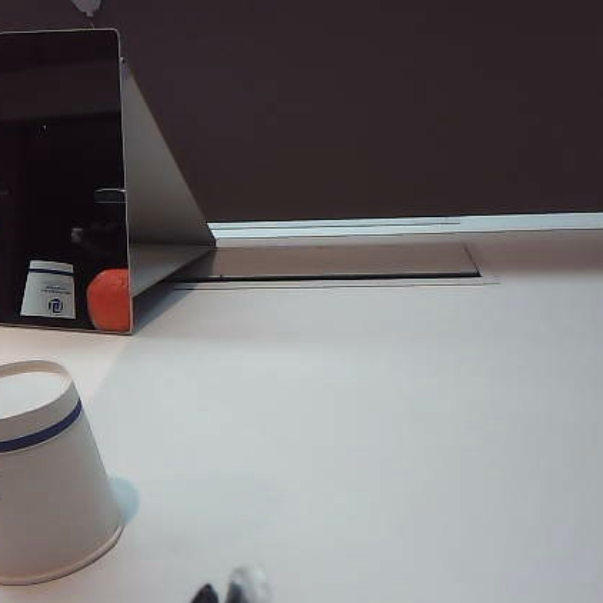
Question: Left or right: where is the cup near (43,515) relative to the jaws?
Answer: Should be left.

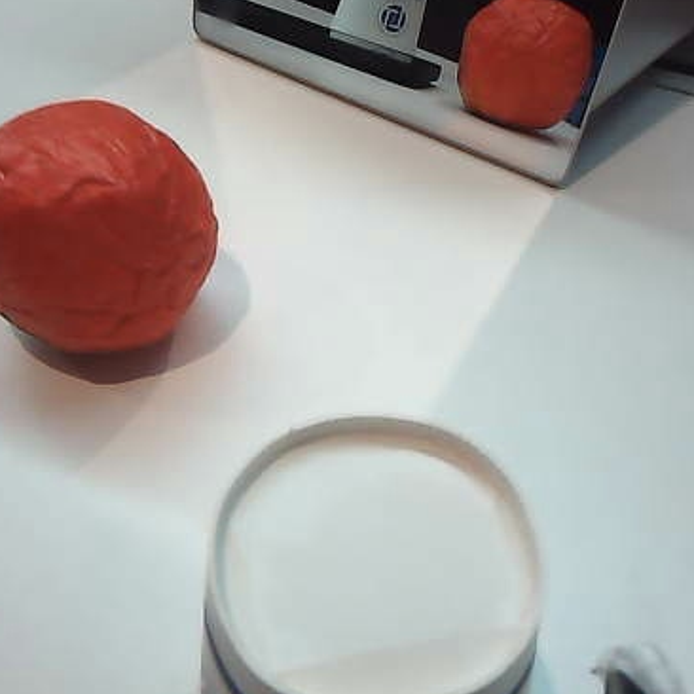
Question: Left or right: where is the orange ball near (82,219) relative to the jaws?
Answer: Should be left.

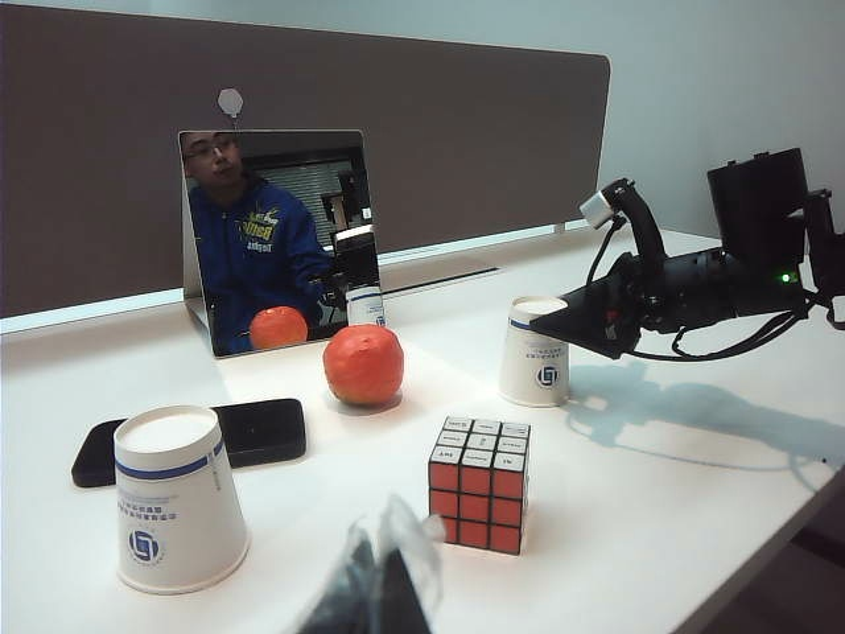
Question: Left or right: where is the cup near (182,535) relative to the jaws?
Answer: Should be left.

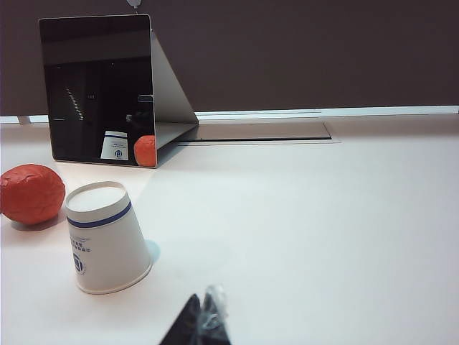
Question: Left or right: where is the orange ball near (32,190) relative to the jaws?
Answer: Should be left.

